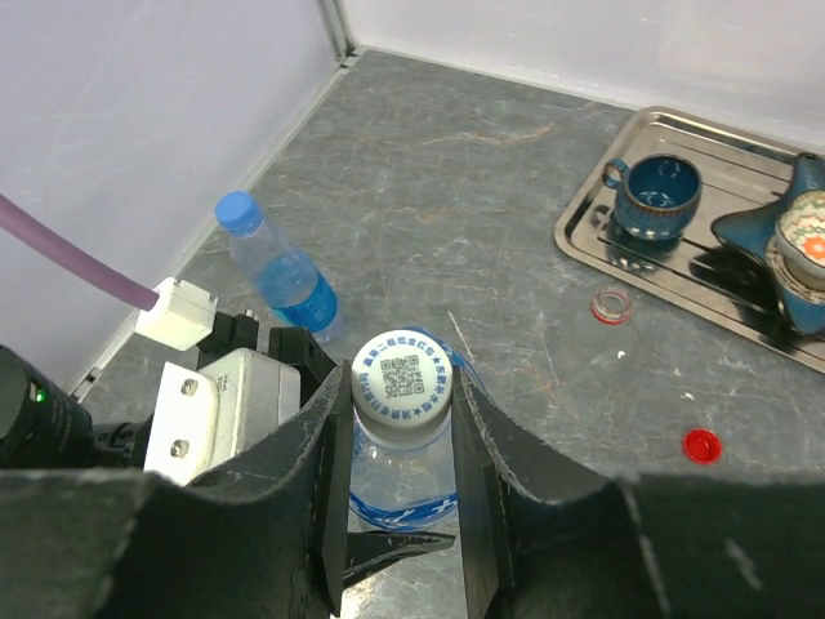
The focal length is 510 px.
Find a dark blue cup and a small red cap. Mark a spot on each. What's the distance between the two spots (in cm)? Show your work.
Dark blue cup: pixel (655, 194), depth ~ 55.8 cm
Small red cap: pixel (701, 446), depth ~ 45.6 cm
Offset in the image plane ~ 25.4 cm
Depth offset = 55.8 - 45.6 = 10.2 cm
Total distance = sqrt(offset in the image plane**2 + depth offset**2) = sqrt(25.4**2 + 10.2**2) = 27.4 cm
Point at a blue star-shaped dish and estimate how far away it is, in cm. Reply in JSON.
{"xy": [754, 232], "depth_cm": 51.1}
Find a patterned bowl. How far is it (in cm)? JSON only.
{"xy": [806, 239], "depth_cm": 49.1}
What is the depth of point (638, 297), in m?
0.54
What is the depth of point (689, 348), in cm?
50.3
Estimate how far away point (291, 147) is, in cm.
73.9
